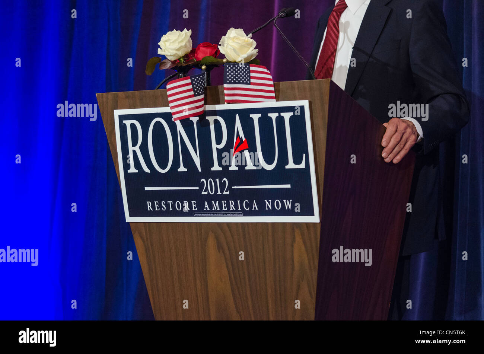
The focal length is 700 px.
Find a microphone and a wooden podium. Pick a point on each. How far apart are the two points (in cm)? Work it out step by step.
Microphone: at (275, 19), depth ≈ 214.8 cm
Wooden podium: at (285, 246), depth ≈ 196.7 cm
Offset across the image ≈ 67.5 cm
Depth offset = 214.8 - 196.7 = 18.1 cm
Total distance = sqrt(offset across the image^2 + depth offset^2) = sqrt(67.5^2 + 18.1^2) = 69.9 cm
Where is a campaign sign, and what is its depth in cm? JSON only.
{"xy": [219, 164], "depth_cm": 197.7}
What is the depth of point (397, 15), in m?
2.371
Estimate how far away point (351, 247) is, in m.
1.980
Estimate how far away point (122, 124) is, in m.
2.067
